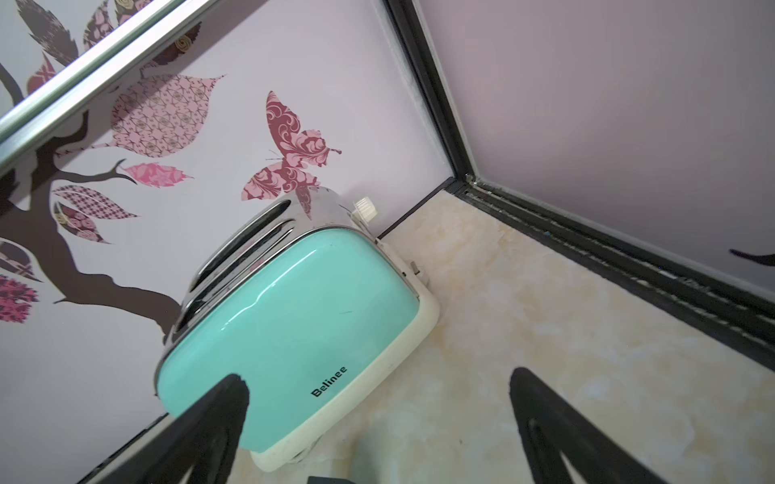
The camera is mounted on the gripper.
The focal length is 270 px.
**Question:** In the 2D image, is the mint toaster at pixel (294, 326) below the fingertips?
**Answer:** No.

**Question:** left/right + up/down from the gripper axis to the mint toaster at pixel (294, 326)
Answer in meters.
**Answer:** The gripper should go 0.08 m to the left and 0.10 m down.

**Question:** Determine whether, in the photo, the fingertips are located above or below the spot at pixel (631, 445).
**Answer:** The fingertips appear above the spot at pixel (631, 445) in the photo.

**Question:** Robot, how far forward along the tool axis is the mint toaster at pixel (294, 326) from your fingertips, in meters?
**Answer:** 0.13 m.

